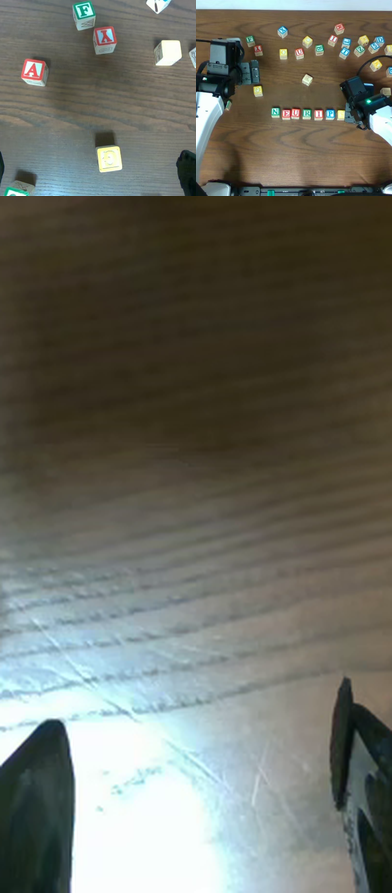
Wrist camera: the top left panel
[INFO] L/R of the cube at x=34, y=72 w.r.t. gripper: left
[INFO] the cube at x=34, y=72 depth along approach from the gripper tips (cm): 16.9
